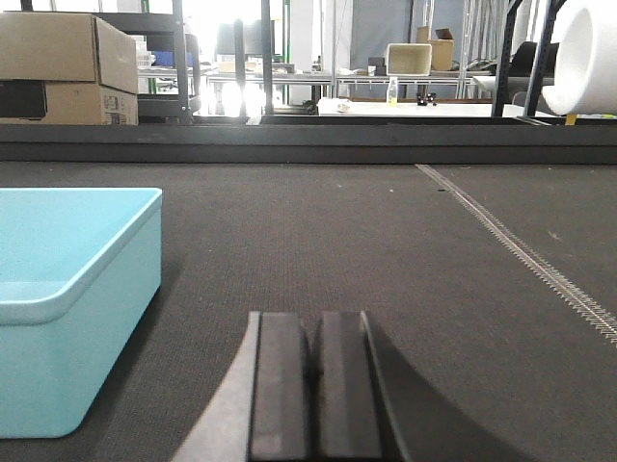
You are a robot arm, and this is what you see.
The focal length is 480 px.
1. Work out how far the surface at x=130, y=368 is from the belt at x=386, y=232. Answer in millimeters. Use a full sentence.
In the real scene, the surface at x=130, y=368 and the belt at x=386, y=232 are separated by 376 mm, point to point.
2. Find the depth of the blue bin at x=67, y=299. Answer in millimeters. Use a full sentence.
Measured from the camera, the blue bin at x=67, y=299 is 277 mm away.
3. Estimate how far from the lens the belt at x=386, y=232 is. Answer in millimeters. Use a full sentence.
From the lens, the belt at x=386, y=232 is about 639 mm away.
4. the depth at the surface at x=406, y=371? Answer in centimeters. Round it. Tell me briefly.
The depth of the surface at x=406, y=371 is 9 cm.
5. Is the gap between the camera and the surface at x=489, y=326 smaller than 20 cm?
no
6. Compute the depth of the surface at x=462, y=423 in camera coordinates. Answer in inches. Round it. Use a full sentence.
The z-distance from the camera to the surface at x=462, y=423 is 3 in.
